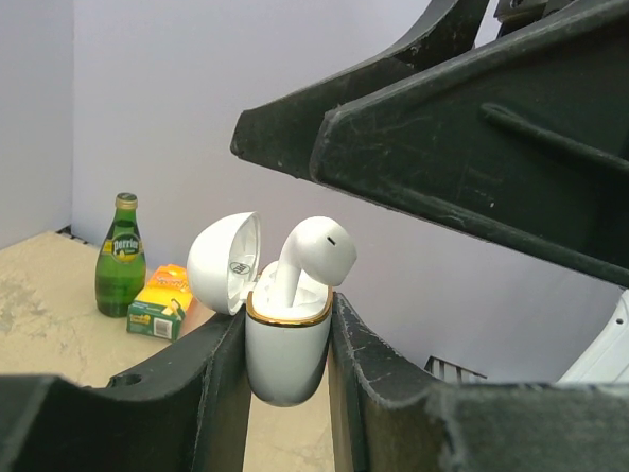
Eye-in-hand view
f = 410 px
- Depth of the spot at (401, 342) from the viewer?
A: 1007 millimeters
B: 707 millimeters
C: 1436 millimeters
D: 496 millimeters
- B
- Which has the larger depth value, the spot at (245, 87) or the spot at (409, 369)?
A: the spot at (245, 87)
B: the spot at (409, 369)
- A
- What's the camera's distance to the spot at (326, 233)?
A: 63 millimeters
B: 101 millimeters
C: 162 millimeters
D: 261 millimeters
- B
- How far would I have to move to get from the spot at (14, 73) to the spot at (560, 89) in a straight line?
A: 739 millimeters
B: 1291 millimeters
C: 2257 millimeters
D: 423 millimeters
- A
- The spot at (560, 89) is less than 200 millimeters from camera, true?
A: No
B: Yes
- B
